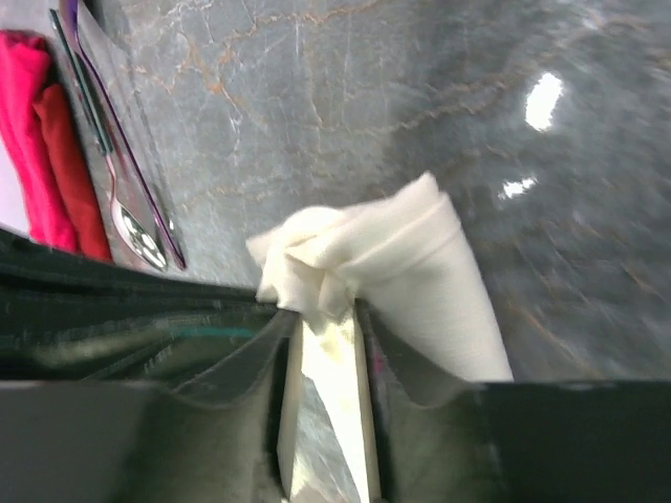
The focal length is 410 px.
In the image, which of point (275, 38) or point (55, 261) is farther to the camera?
point (275, 38)

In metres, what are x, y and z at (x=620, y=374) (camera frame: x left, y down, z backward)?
(-0.072, 0.031, -0.102)

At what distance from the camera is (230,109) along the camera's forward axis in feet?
0.618

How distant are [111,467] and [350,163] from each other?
12.6 centimetres

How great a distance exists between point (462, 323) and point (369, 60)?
85 mm

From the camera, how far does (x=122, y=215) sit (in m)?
0.299

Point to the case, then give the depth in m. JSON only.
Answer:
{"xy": [440, 294], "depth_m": 0.123}

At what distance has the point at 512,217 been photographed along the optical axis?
10.9 cm

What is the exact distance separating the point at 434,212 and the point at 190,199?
172mm

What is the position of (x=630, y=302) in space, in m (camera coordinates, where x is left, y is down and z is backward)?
(-0.070, 0.012, -0.095)

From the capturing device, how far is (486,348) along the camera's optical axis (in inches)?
4.79

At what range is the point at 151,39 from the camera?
22.2 centimetres

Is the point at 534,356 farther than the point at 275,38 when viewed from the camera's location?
No

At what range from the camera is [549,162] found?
0.323ft

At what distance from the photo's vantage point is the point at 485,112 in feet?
0.348

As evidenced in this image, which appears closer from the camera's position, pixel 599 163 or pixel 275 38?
pixel 599 163

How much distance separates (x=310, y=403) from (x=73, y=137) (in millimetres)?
325

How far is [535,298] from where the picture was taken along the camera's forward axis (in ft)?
0.366
